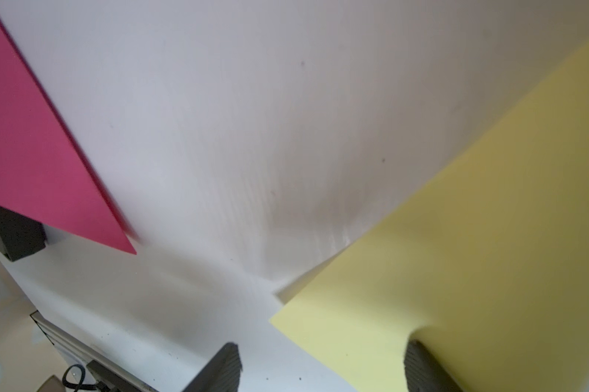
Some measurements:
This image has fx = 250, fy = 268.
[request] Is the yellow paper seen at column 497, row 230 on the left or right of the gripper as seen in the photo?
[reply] Right
